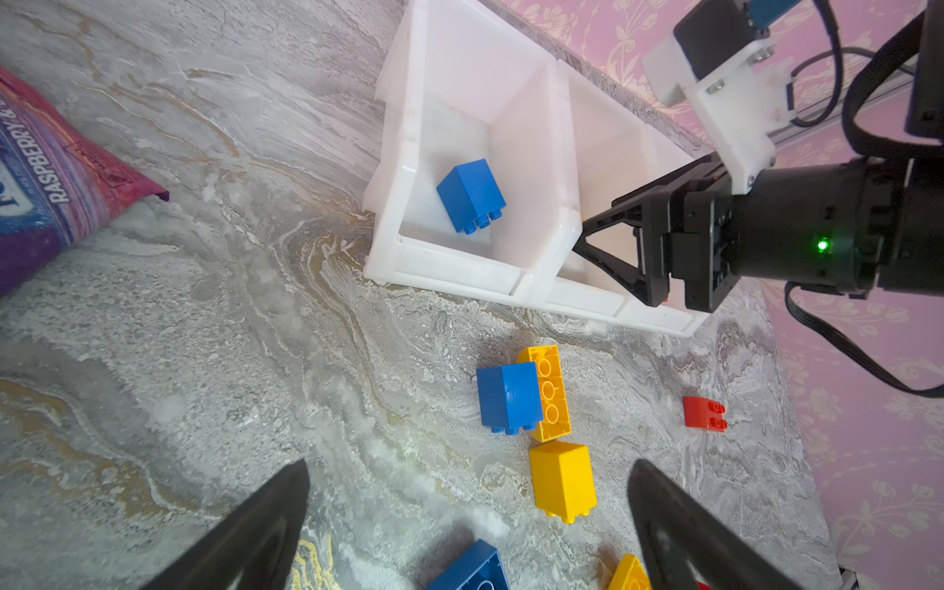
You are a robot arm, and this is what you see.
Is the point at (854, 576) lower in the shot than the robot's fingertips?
Yes

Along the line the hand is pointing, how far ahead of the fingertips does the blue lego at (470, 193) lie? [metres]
About 0.183 m

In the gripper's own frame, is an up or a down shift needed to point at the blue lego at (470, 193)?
Up

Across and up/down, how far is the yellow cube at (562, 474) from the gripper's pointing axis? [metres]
0.065 m to the right, then 0.123 m down

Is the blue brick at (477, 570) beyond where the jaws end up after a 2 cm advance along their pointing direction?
Yes

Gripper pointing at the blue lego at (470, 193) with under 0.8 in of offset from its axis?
No

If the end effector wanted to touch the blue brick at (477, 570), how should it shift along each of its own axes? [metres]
0.005 m to the right, then 0.135 m down, then 0.040 m forward

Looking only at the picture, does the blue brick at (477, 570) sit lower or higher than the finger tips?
Lower

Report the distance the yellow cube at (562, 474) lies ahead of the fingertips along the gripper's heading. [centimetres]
About 8.9 cm

